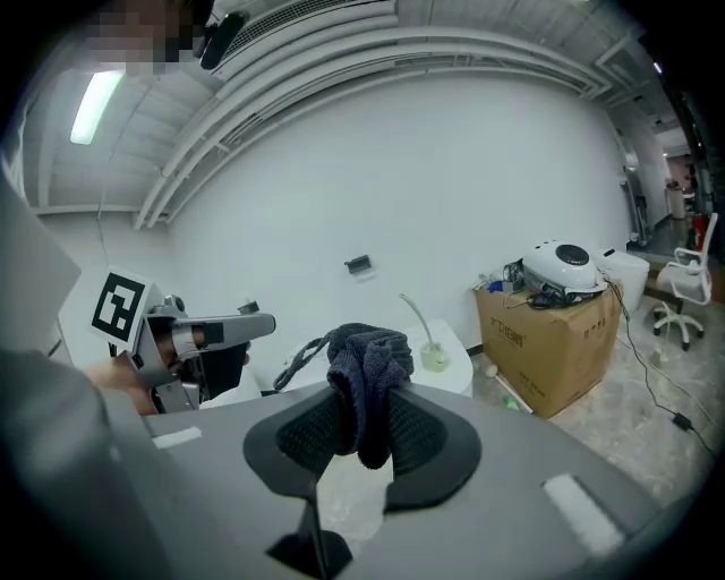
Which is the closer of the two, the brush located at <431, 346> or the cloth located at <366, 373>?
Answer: The cloth.
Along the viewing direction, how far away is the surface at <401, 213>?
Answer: 118.2cm.
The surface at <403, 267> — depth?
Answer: 126.6cm.
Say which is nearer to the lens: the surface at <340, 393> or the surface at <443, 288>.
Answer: The surface at <340, 393>.
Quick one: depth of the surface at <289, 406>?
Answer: 6.5cm.
